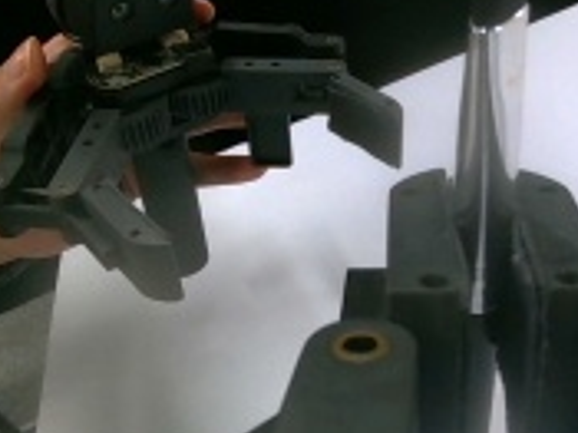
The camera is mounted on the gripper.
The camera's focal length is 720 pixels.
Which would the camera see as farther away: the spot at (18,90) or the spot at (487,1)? The spot at (18,90)
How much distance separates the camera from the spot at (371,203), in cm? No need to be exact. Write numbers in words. Forty-two centimetres
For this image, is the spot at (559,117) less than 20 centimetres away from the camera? No
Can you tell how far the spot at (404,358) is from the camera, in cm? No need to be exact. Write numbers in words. Seven centimetres
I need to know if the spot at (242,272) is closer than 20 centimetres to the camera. No
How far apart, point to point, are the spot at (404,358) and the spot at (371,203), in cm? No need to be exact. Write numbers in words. Thirty-six centimetres
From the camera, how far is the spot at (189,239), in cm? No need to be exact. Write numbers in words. Thirty-three centimetres
